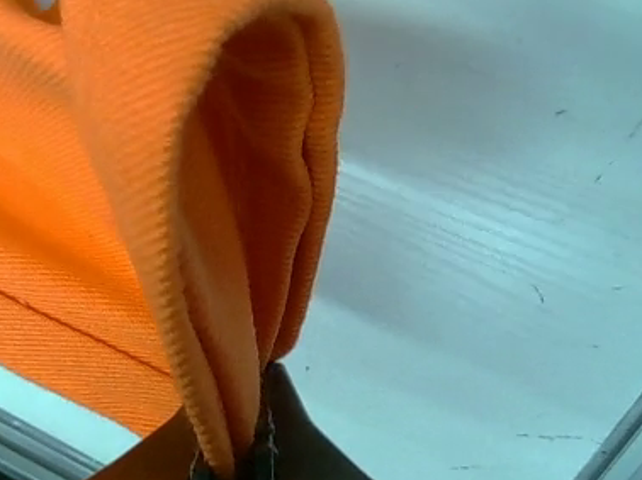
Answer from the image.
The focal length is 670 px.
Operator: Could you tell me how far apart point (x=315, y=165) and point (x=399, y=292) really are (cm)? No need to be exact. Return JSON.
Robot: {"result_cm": 15}
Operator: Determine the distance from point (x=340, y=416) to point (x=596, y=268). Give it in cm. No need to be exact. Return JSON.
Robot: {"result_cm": 13}
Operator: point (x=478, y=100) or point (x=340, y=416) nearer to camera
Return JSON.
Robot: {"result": "point (x=478, y=100)"}
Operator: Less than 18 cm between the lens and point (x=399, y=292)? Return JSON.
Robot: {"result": false}
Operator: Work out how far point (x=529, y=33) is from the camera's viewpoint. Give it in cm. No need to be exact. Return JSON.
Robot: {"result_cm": 22}
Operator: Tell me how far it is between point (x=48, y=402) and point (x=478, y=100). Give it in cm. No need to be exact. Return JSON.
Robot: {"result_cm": 27}
